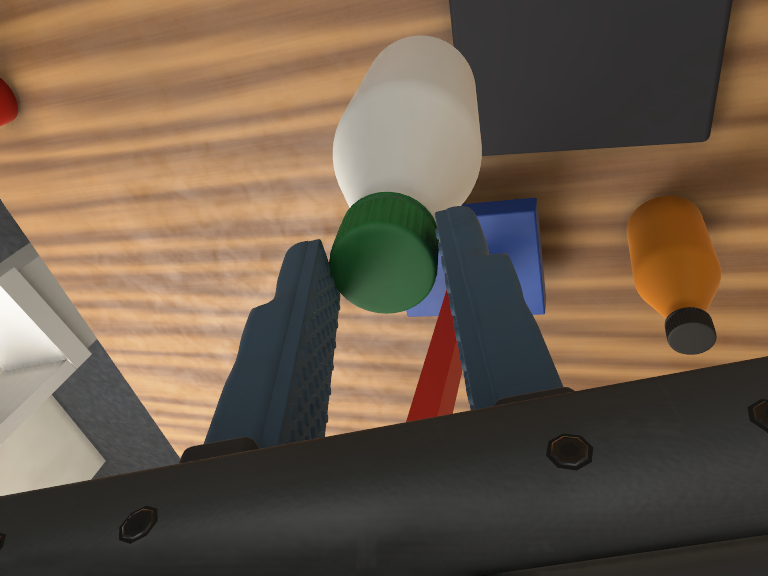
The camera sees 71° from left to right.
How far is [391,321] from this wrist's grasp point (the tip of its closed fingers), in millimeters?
594

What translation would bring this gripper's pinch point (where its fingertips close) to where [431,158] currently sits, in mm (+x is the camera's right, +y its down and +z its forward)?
(15, -33, 25)

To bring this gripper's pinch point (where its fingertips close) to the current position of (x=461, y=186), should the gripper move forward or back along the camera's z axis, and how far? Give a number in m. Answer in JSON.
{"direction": "forward", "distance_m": 0.042}

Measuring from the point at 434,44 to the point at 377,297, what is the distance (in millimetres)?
162

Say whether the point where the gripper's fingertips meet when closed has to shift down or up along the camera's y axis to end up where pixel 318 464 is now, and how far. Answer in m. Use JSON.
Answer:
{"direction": "down", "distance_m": 0.030}

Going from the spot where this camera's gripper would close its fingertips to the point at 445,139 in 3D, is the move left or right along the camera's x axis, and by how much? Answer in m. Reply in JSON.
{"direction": "right", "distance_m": 0.021}

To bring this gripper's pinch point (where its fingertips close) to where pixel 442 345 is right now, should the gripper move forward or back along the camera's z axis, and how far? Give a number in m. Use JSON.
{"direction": "forward", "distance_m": 0.333}

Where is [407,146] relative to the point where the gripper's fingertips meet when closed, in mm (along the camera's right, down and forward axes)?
(7, -37, 24)

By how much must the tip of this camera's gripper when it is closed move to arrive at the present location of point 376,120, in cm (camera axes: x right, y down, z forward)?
(-0.3, -4.9, 3.5)

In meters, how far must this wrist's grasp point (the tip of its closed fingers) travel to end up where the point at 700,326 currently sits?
0.357

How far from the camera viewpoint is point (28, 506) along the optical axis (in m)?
0.071

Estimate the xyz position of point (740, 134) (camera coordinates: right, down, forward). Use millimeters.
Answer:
(324, -139, 489)

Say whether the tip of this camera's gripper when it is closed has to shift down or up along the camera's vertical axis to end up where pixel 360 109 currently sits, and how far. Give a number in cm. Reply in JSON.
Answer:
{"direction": "up", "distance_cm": 5.6}

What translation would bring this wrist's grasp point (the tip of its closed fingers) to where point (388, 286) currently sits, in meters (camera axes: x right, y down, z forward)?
(0.001, 0.009, -0.003)

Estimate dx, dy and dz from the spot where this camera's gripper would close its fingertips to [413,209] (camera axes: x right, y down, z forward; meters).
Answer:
(0.008, -0.012, -0.003)

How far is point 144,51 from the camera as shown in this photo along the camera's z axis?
0.602 meters

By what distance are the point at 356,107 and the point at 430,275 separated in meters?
0.086

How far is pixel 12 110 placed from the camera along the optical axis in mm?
687

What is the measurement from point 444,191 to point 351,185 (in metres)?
0.031

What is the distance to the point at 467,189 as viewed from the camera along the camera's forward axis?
20.4 centimetres
